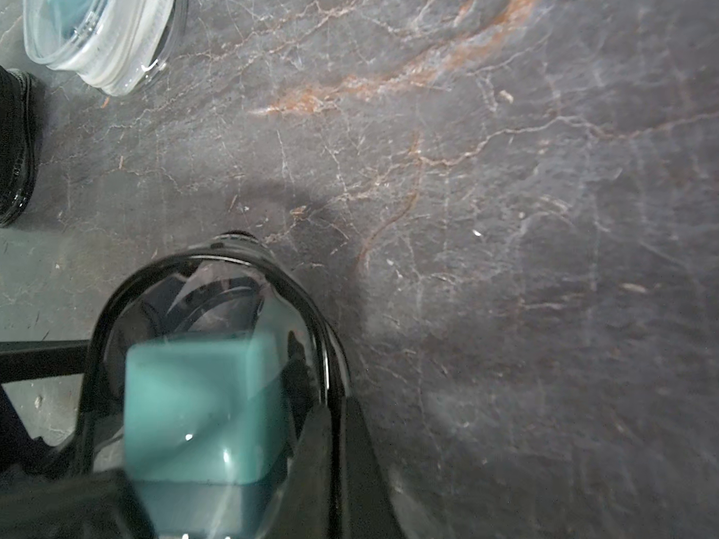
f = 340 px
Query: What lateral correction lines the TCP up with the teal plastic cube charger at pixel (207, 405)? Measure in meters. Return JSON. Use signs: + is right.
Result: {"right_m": -0.032}
